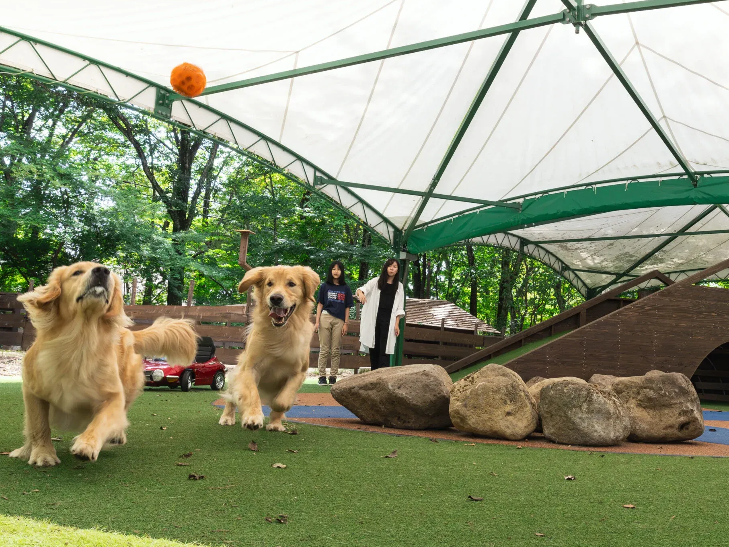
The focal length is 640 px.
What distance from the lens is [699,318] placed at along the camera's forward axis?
416 inches

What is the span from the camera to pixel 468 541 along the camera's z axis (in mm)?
2503

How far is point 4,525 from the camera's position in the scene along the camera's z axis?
2.23 metres

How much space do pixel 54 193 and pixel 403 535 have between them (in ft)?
61.6

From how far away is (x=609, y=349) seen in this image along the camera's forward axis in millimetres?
9715

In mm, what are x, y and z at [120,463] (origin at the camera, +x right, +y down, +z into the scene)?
(-1408, 1098, 3610)

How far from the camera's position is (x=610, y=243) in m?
18.0

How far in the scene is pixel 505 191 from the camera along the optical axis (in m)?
12.4

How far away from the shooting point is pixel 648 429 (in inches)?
234

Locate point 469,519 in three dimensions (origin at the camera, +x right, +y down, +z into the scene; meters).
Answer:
(0.46, 1.08, 2.84)

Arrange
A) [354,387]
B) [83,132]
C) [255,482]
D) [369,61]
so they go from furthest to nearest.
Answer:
1. [83,132]
2. [369,61]
3. [354,387]
4. [255,482]

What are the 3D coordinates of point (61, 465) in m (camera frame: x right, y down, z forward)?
(-1.69, 1.08, 3.48)

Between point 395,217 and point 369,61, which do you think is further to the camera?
point 395,217

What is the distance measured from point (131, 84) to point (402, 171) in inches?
189

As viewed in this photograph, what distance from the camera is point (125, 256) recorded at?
20067mm

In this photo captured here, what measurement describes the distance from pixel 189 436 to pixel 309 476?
61.0 inches

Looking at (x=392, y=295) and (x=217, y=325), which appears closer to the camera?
(x=392, y=295)

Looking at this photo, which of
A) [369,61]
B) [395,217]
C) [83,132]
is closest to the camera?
[369,61]

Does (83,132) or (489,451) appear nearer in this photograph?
(489,451)

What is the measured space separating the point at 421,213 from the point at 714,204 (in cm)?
509

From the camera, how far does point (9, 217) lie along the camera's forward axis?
17.4m

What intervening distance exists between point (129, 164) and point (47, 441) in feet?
77.9

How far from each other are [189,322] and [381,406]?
2180 mm
